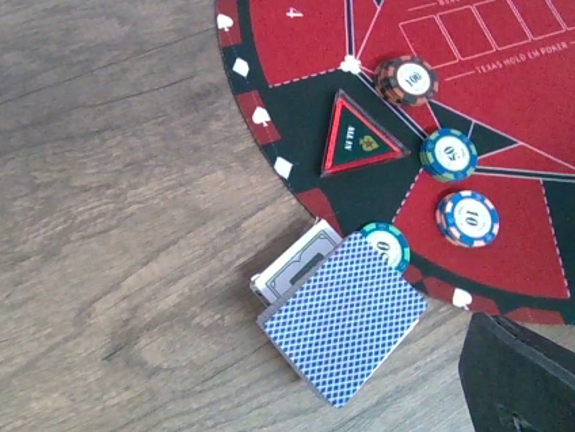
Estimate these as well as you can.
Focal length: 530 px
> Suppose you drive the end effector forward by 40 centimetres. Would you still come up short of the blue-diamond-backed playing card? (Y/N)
N
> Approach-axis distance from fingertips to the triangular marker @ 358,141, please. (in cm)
28.8
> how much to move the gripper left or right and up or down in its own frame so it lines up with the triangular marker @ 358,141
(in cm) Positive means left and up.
(-10.5, -8.3)
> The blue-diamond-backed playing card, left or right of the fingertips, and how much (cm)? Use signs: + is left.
-7.5
